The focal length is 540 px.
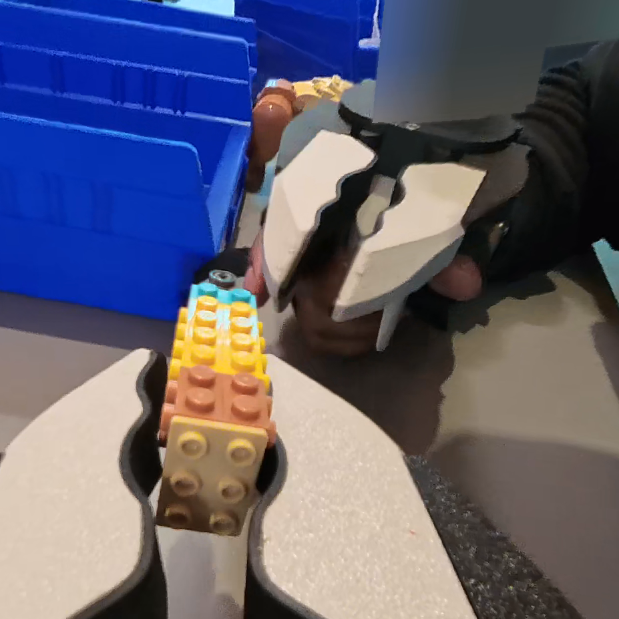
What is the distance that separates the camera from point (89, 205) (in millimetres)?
253

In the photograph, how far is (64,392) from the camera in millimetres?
239

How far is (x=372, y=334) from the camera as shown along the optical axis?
28.5cm

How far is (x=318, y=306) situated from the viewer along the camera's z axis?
271 mm

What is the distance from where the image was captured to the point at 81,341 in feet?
0.891

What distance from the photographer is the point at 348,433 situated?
99 mm

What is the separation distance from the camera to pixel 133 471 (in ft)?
0.281
